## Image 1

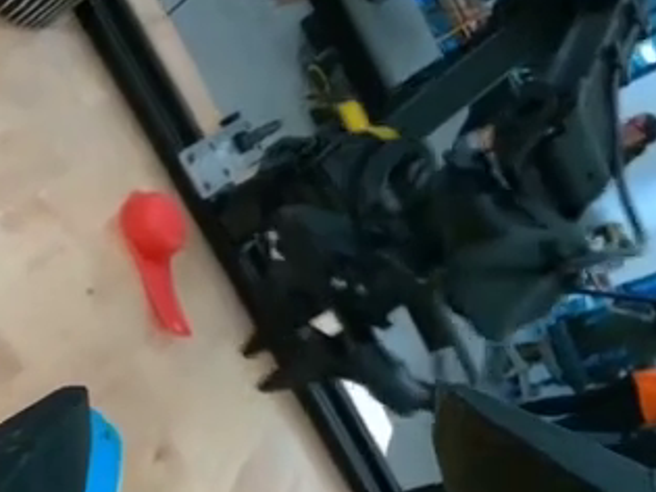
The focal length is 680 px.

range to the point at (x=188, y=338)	56.7 cm
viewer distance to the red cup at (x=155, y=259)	55.6 cm
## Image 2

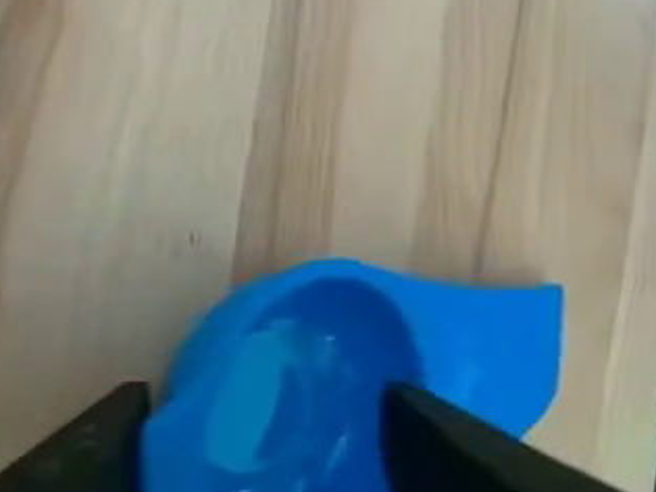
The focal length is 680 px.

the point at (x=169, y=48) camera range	11.1 cm
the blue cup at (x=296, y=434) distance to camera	11.5 cm
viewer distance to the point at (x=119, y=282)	10.5 cm
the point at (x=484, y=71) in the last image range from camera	16.8 cm
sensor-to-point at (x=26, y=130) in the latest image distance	9.4 cm
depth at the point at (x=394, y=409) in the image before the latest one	42.9 cm
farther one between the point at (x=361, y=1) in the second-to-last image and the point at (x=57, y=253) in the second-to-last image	the point at (x=361, y=1) in the second-to-last image
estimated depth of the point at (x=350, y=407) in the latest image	12.0 cm
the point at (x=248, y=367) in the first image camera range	63.7 cm
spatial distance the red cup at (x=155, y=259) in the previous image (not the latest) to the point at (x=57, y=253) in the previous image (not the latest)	10.4 cm
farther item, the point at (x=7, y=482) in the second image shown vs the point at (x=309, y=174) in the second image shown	the point at (x=309, y=174) in the second image shown
